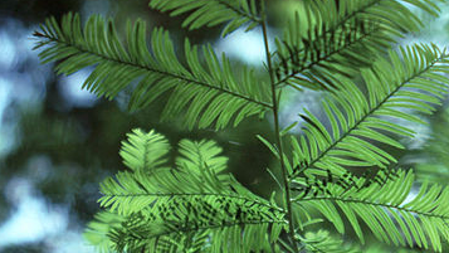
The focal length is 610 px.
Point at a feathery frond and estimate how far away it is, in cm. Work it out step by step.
Location: (154, 72)
Edges: (35, 34), (269, 107)
Size in the image = sqrt((269 - 35)^2 + (107 - 34)^2) = 245 px
Physical size: about 10.6 cm
Depth = focal length * physical size / size in the image = 610 * 10.6 / 245 = 26.4 cm
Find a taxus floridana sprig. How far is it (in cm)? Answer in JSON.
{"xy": [315, 157], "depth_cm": 28.2}
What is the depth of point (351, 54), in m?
0.255
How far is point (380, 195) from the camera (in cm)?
28.1
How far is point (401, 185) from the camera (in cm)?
28.1
